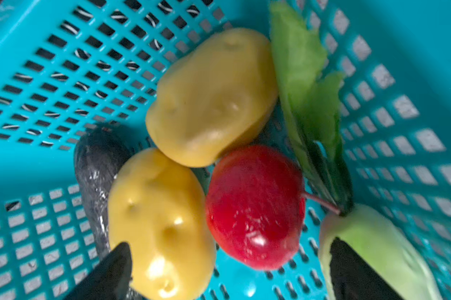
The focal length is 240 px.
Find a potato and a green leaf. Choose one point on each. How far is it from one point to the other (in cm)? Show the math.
Potato: pixel (160, 222), depth: about 14.0 cm
Green leaf: pixel (302, 70), depth: about 9.1 cm
Offset in the image plane: about 10.0 cm
Depth offset = 14.0 - 9.1 = 4.9 cm
Distance = sqrt(offset in the image plane^2 + depth offset^2) = sqrt(10.0^2 + 4.9^2) = 11.1 cm
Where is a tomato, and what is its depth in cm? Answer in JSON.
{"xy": [253, 208], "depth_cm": 11.2}
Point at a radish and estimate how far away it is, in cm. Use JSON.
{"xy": [384, 242], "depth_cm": 10.6}
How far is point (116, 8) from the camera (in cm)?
12.6
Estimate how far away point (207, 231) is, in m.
0.152
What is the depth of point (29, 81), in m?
0.141
